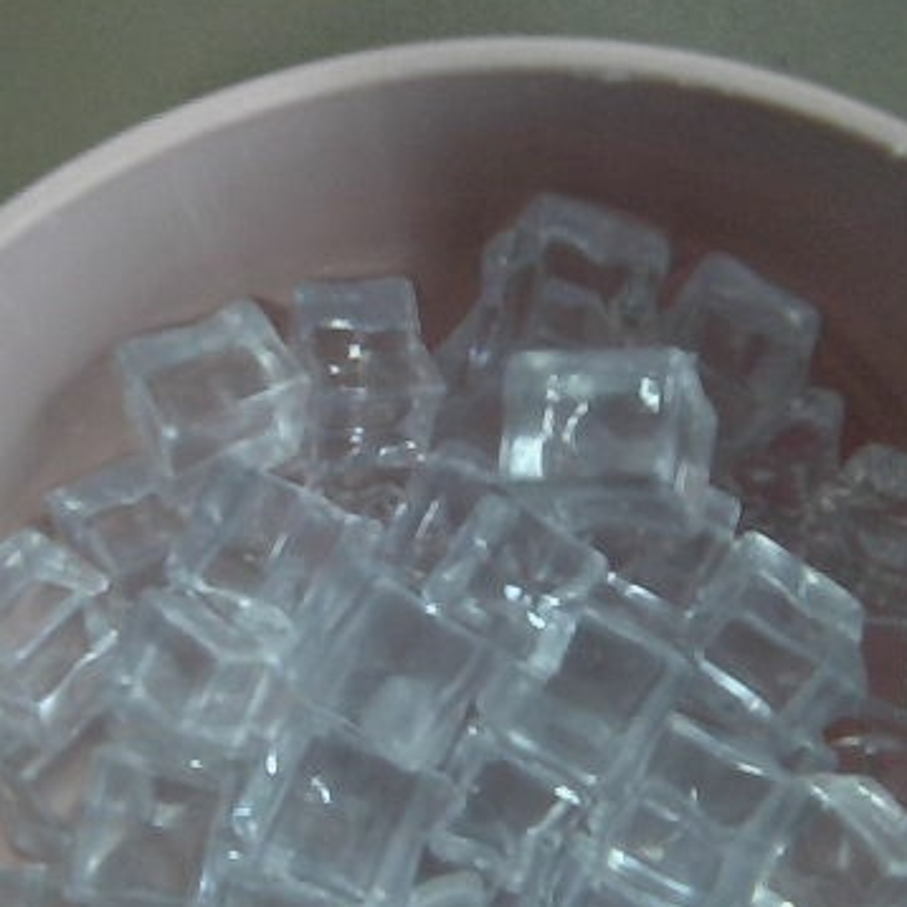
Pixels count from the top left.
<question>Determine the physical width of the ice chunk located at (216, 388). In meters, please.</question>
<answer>0.027 metres</answer>
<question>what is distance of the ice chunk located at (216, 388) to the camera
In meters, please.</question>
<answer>0.178 metres</answer>
